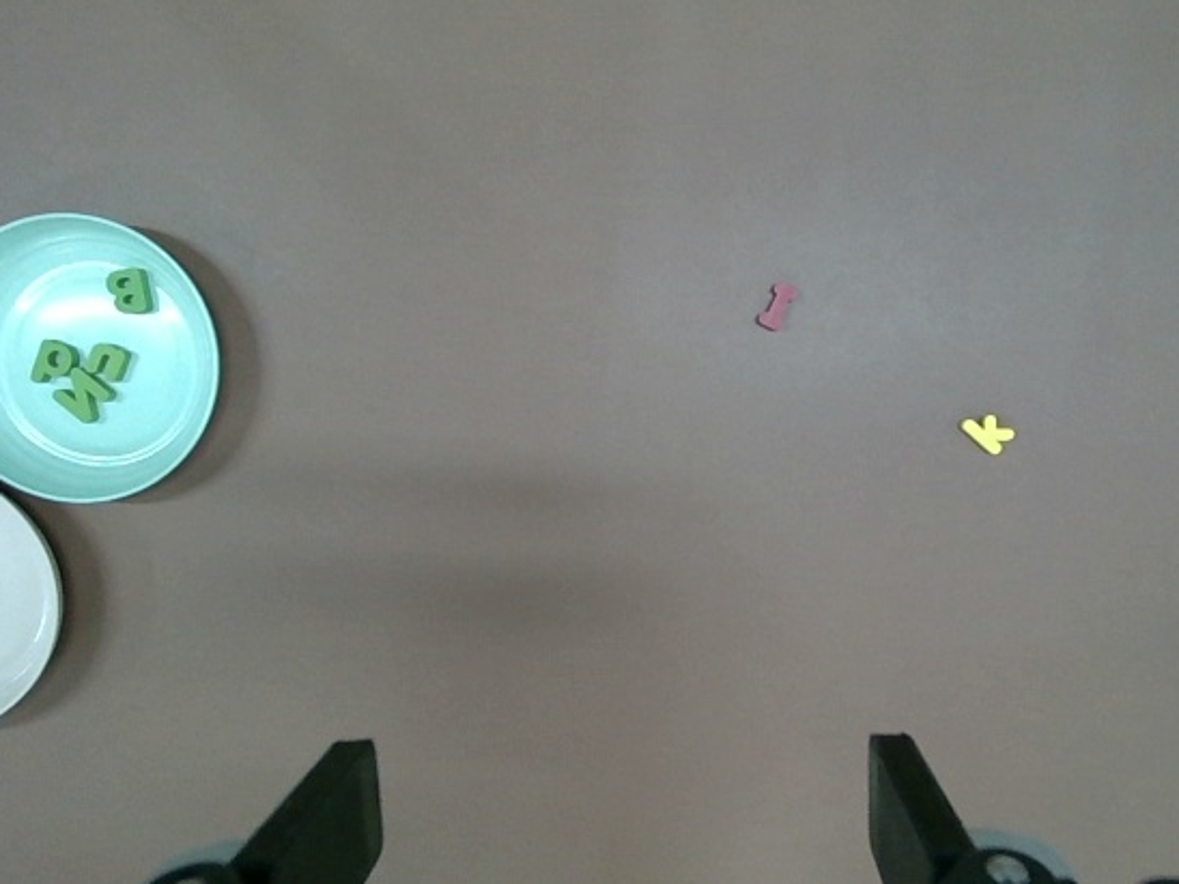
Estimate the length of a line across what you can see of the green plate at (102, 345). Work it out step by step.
Actual size ≈ 19.2 cm
Edge pixels: (104, 220), (104, 500)
Size in the image = 500 - 220 = 280 px
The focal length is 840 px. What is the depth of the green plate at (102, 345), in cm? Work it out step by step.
Distance from the camera = focal length * actual size / size in the image = 840 * 19.2 / 280 = 57.6 cm
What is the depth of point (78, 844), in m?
0.62
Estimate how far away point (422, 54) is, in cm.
57.5
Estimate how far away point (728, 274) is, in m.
0.59
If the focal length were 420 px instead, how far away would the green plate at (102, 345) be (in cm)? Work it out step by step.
Distance from the camera = focal length * actual size / size in the image = 420 * 19.2 / 280 = 28.8 cm
